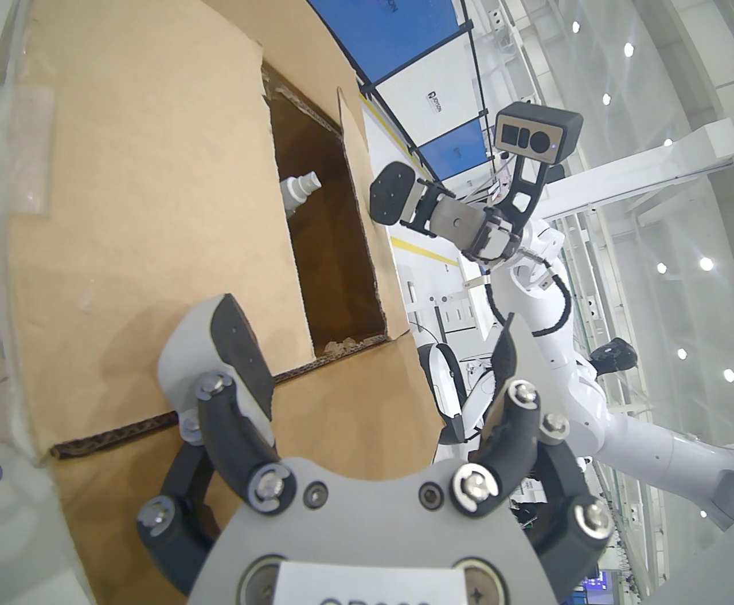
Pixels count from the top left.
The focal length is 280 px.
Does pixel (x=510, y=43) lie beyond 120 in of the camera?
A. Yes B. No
A. Yes
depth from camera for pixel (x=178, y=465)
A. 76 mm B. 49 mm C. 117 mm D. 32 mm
A. 76 mm
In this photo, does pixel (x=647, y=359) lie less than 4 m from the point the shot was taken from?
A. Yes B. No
B. No
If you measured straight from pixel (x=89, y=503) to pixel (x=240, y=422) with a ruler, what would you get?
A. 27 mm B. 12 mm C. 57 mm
C. 57 mm
